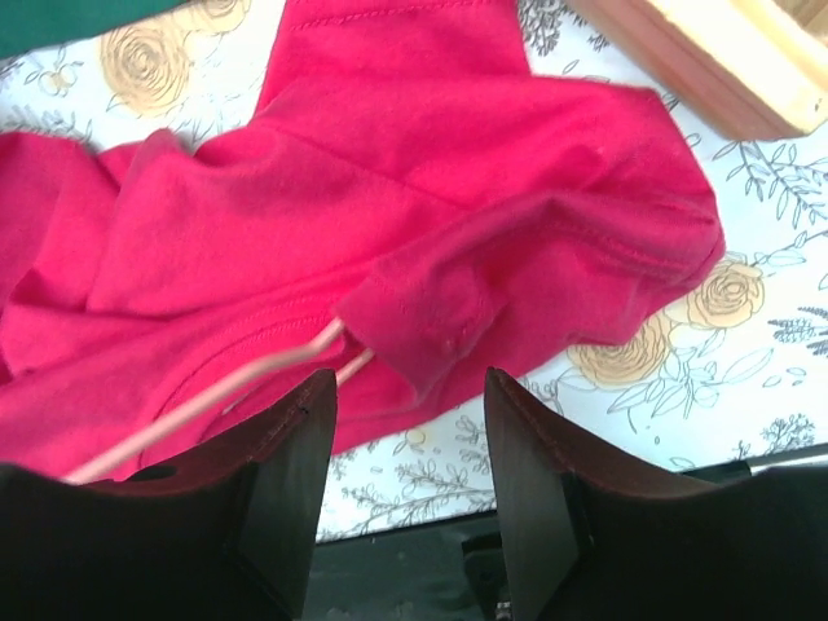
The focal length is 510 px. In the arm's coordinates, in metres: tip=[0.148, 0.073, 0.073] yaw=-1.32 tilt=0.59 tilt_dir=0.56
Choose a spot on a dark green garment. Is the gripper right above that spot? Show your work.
Dark green garment: pixel (32, 25)
Spot straight below the gripper: (426, 348)
Error right in the image ≈ -0.165 m
Error up in the image ≈ 0.113 m
Image right, in the arm's axes = (cos(yaw), sin(yaw)) = (cos(-1.32), sin(-1.32)) = (0.248, -0.969)
Image up, in the arm's axes = (-sin(yaw), cos(yaw)) = (0.969, 0.248)
Move = error right × image right + error up × image up = -0.165 × (0.248, -0.969) + 0.113 × (0.969, 0.248) = (0.069, 0.188) m
Target = tip + move = (0.148, 0.073) + (0.069, 0.188) = (0.217, 0.261) m
Length of the move = √(0.069² + 0.188²) = 0.200 m
Lined up (within 0.02 m)? 0.200 ≥ 0.02, so no
